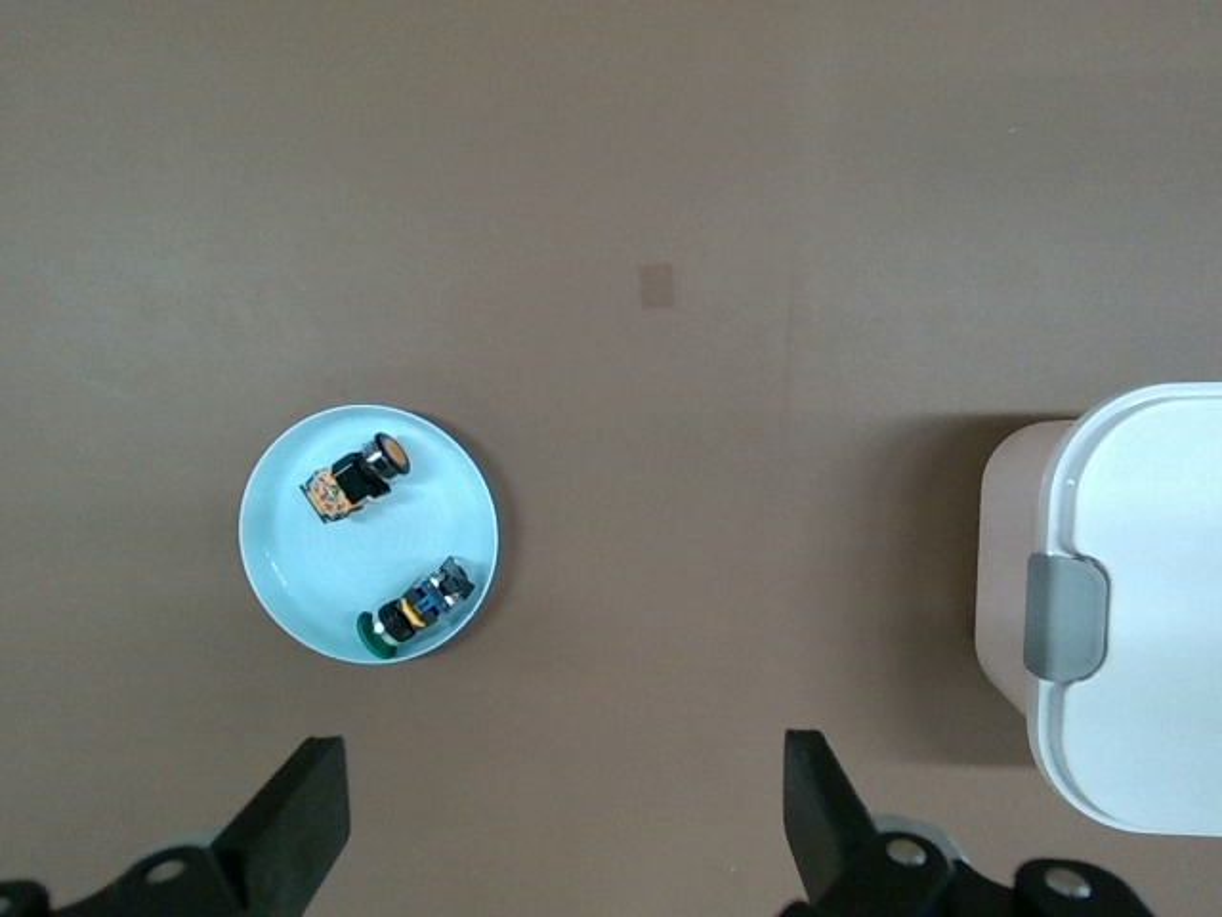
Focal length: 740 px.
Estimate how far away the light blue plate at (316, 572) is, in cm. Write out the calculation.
True size ≈ 18.6 cm
Edge pixels: (276, 441), (461, 626)
Size in pixels = sqrt((461 - 276)^2 + (626 - 441)^2) = 262 px
Distance = focal length * true size / size in pixels = 740 * 18.6 / 262 = 52.5 cm
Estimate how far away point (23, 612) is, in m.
0.555
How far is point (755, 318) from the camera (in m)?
0.517
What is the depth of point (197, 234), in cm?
52.6
